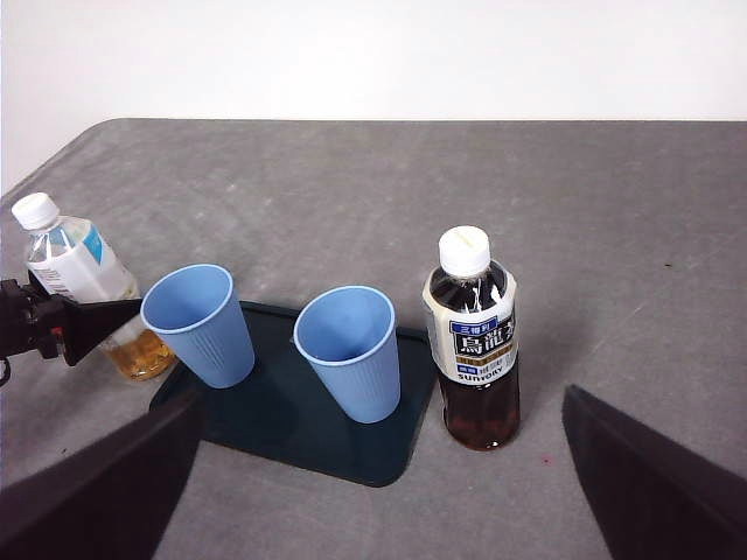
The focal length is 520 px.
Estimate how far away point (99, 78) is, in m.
0.98
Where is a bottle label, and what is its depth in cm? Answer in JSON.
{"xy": [473, 344], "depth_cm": 34.2}
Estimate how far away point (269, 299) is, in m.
0.61
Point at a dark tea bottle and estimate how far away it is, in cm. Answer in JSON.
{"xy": [470, 291], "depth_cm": 32.7}
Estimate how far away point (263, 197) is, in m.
0.76
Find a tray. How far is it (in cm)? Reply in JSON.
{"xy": [281, 417], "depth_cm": 49.4}
